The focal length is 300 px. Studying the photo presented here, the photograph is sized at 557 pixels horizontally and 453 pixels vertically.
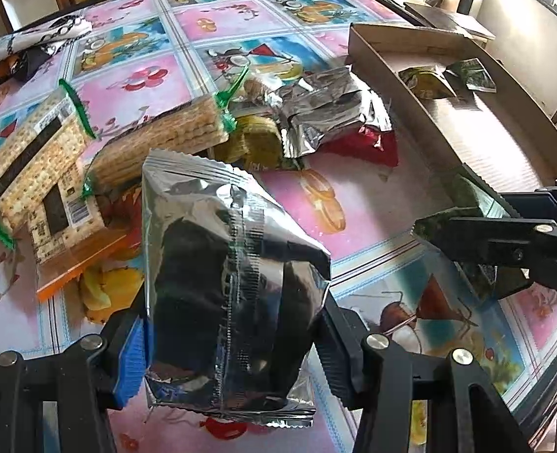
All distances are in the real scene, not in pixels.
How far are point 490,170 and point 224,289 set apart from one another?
0.874 ft

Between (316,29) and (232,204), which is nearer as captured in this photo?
(232,204)

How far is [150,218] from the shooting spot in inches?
3.58

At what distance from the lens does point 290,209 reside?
198 millimetres

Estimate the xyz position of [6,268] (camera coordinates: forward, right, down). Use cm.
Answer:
(15.2, -19.4, 3.7)

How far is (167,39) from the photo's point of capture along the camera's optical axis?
301 mm

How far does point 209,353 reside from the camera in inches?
3.51

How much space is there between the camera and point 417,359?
7.7 centimetres

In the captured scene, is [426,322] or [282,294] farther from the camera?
[426,322]

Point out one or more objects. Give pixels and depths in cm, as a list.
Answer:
- fruit-patterned cloth (118, 93): 24.5 cm
- silver foil snack bag (231, 280): 9.1 cm

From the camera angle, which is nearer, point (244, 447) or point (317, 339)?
point (317, 339)

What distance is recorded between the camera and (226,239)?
91mm

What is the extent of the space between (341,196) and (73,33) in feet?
1.400

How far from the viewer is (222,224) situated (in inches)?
3.62

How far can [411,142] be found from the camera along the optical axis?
9.57 inches

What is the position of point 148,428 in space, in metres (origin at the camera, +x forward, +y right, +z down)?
(0.125, -0.064, 0.111)

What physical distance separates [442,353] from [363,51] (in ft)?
0.912
